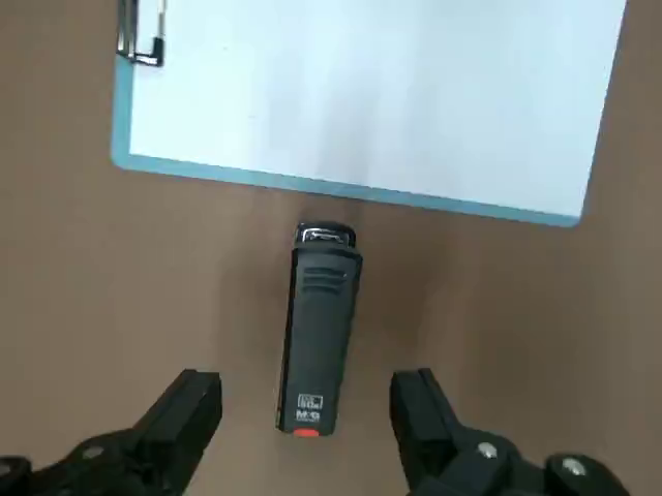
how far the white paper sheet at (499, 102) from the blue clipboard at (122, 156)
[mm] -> 242 mm.
